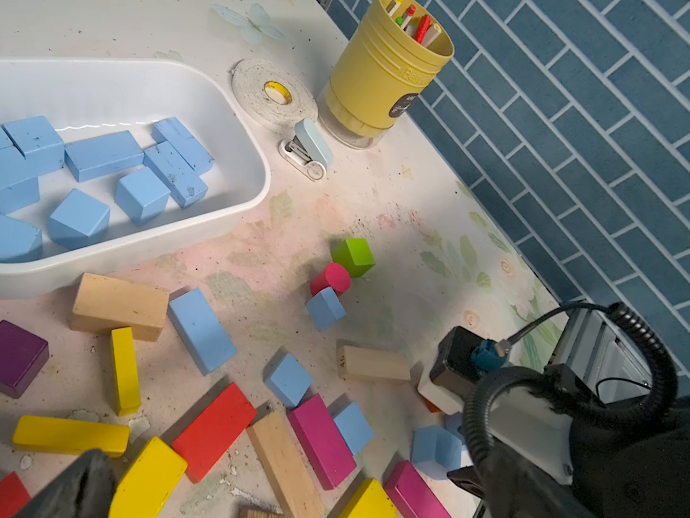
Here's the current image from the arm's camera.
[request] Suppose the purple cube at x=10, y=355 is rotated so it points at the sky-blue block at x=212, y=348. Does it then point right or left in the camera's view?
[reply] Right
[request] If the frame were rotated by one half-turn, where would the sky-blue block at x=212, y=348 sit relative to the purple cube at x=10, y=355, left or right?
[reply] Left
